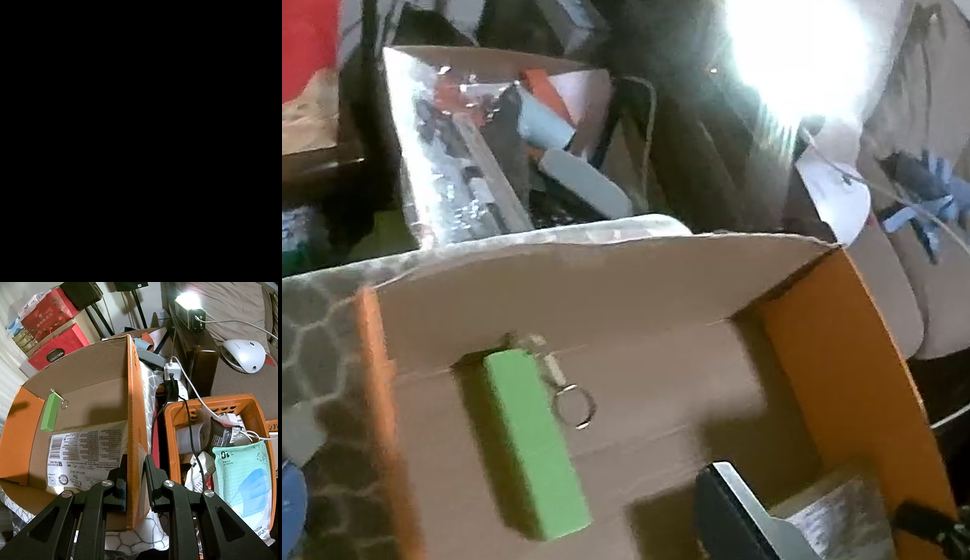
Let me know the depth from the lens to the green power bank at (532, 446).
The depth of the green power bank at (532, 446) is 23.3 centimetres.
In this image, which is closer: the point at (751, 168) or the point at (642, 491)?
Of the point at (642, 491) and the point at (751, 168), the one nearer the lens is the point at (642, 491).
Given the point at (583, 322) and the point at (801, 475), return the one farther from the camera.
Of the point at (583, 322) and the point at (801, 475), the more distant from the viewpoint is the point at (801, 475).
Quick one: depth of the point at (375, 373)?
From the lens, the point at (375, 373) is about 14.8 centimetres away.
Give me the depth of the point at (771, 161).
Looking through the camera, the point at (771, 161) is about 56.2 centimetres away.
